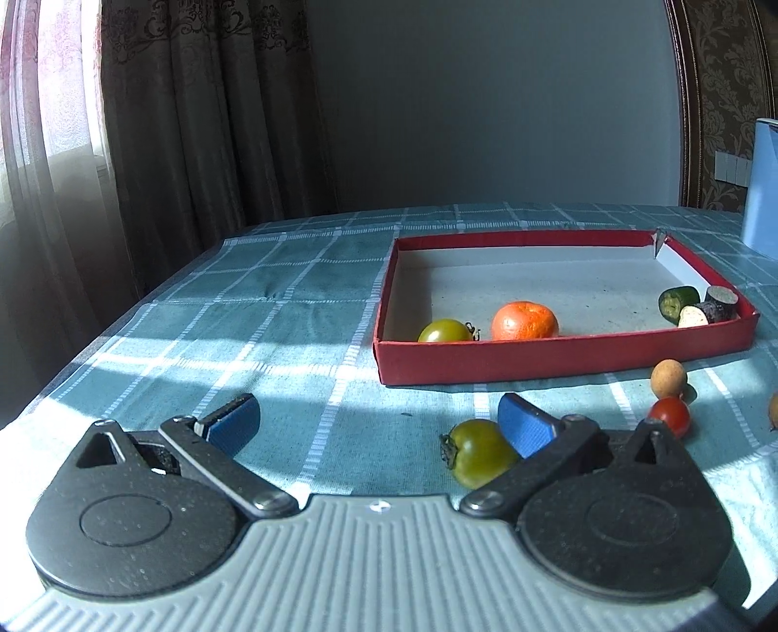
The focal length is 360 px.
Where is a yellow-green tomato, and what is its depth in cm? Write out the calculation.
Position in the image: (447, 330)
Edge pixels: (423, 330), (470, 330)
Size in the image = 470 − 423 = 47 px
Real size ≈ 2.9 cm
Distance from the camera = focal length × real size / size in the image = 360 × 2.9 / 47 = 22.2 cm
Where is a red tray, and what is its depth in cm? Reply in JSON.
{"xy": [603, 282], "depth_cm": 30.0}
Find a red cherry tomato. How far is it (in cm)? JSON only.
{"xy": [671, 411], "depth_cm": 13.7}
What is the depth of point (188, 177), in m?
0.74
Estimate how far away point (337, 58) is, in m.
1.06
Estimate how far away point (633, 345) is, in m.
0.18
